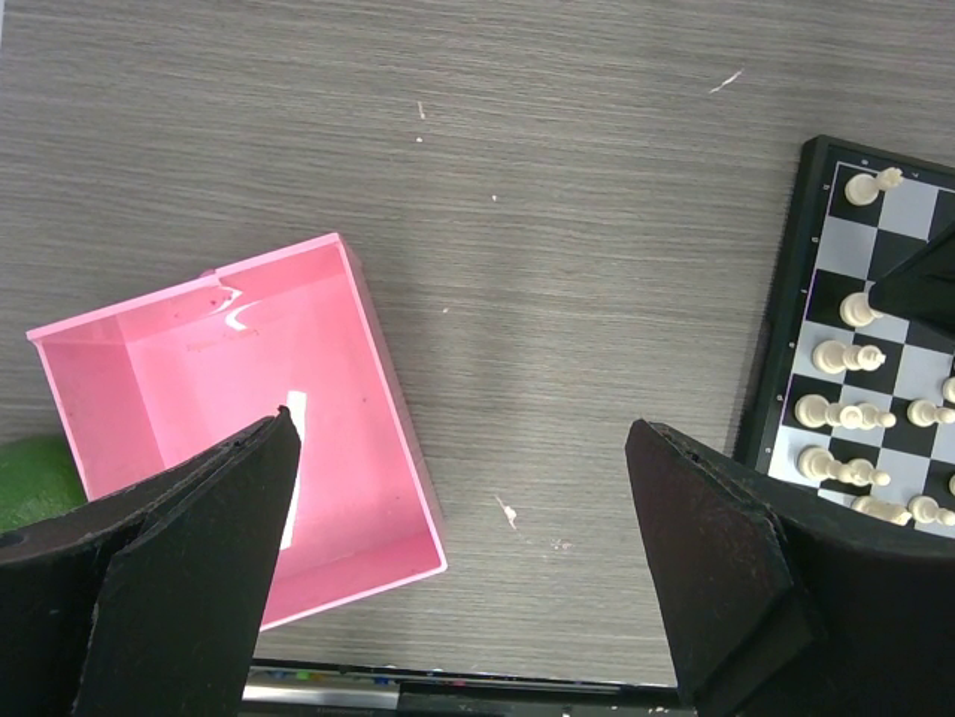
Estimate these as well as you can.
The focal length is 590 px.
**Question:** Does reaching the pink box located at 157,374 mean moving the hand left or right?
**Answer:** Looks like left.

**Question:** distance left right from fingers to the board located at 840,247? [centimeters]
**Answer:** That's 21.8 cm to the right.

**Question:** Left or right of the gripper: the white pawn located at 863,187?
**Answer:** Right, judging by the image.

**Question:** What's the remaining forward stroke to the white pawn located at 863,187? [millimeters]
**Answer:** About 210 mm along the axis.

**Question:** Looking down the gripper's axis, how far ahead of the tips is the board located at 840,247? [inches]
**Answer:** Roughly 7.3 in ahead of the tips.

